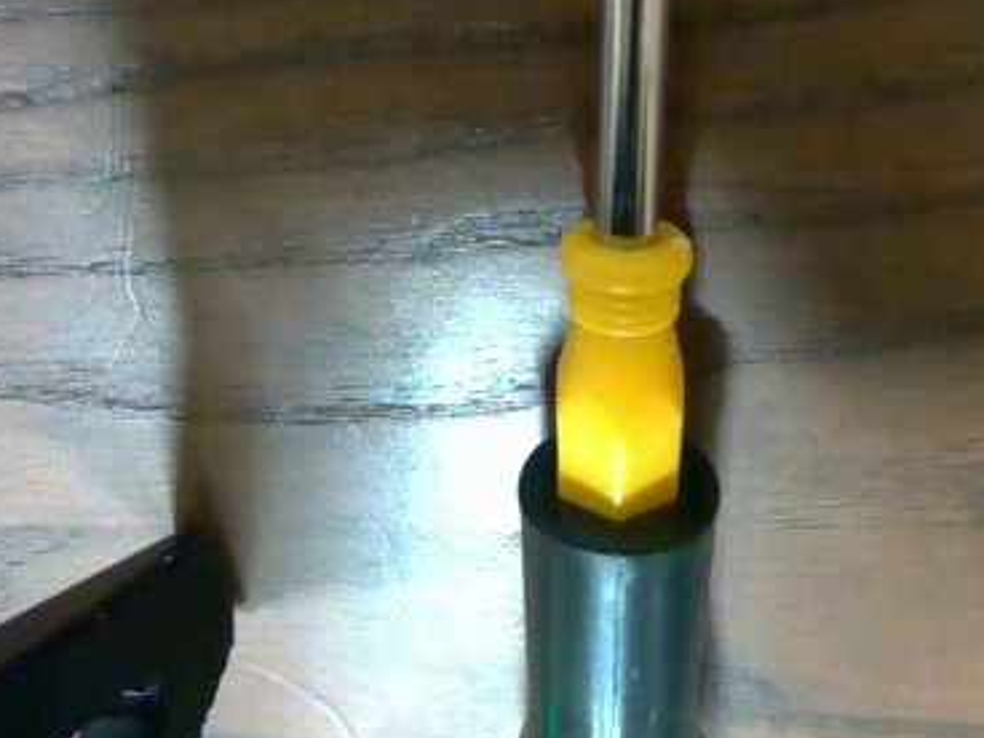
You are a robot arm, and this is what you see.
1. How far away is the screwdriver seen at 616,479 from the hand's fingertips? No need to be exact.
3 cm
